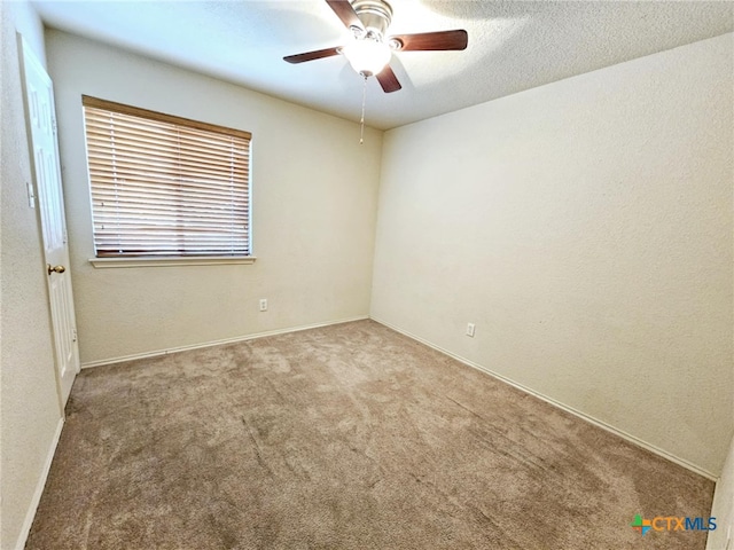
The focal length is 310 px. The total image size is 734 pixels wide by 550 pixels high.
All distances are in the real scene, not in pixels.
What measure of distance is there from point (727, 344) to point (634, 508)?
1016 millimetres

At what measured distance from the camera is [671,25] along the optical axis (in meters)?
1.55

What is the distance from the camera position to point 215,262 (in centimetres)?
285

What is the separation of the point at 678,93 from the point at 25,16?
3.52 m

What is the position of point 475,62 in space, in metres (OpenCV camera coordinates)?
(0.72, -1.41, 2.03)

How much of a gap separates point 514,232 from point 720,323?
1.27 metres

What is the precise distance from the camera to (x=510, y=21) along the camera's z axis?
5.27 ft

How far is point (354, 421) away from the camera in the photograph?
1992 millimetres

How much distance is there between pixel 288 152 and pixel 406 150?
1.29 metres

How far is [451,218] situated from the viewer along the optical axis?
3.00m

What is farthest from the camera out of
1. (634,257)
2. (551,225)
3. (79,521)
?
(551,225)

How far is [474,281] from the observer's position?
112 inches

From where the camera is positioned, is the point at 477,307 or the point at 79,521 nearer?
the point at 79,521

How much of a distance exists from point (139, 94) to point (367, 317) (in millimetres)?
3158

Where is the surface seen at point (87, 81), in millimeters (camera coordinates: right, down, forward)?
(-1931, -1336, 2113)

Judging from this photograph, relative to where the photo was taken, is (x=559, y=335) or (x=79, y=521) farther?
(x=559, y=335)

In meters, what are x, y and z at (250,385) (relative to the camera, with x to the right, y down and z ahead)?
(-0.88, 0.84, 2.32)

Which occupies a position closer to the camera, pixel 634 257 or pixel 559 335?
pixel 634 257

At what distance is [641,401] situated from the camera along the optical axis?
6.37 ft

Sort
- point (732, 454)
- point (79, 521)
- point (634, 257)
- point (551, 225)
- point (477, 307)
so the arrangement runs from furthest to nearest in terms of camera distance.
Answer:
point (477, 307) → point (551, 225) → point (634, 257) → point (732, 454) → point (79, 521)

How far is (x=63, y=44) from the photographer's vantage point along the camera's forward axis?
79.2 inches

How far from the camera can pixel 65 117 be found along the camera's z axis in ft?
6.82

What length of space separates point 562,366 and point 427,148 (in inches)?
92.7
